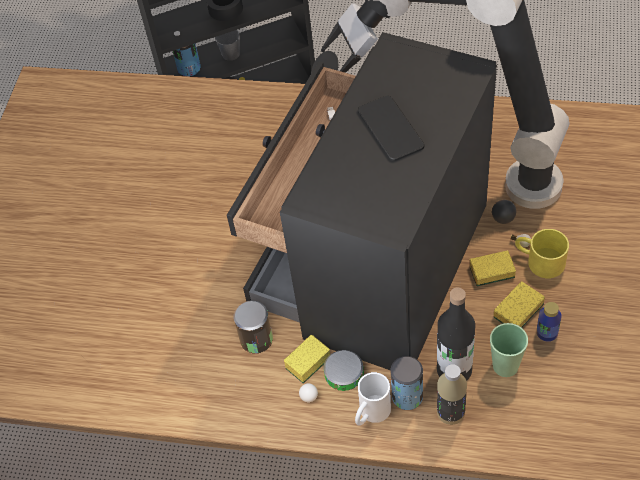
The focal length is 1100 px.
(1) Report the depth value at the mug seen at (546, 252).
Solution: 2.51 m
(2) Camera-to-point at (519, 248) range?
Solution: 2.50 m
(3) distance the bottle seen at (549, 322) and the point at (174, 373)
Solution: 0.82 m
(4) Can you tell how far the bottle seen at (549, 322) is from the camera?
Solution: 2.33 m
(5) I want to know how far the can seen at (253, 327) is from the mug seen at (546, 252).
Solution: 0.70 m
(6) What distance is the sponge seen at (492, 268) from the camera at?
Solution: 2.47 m
